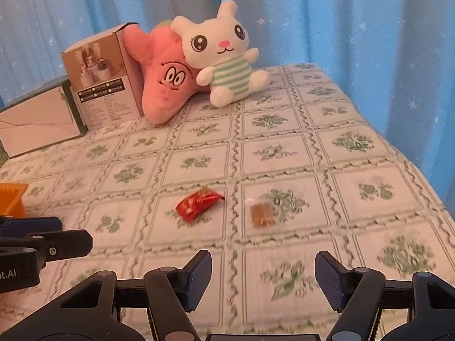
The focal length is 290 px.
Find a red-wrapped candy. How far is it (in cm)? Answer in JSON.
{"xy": [199, 204], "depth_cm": 28.6}
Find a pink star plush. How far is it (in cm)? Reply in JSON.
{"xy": [161, 78], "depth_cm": 46.0}
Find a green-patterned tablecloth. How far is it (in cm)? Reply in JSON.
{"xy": [195, 161], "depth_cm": 35.9}
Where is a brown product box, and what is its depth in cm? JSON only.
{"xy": [104, 81], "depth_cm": 45.2}
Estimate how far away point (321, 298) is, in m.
0.21
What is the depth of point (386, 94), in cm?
69.5
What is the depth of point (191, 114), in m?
0.47
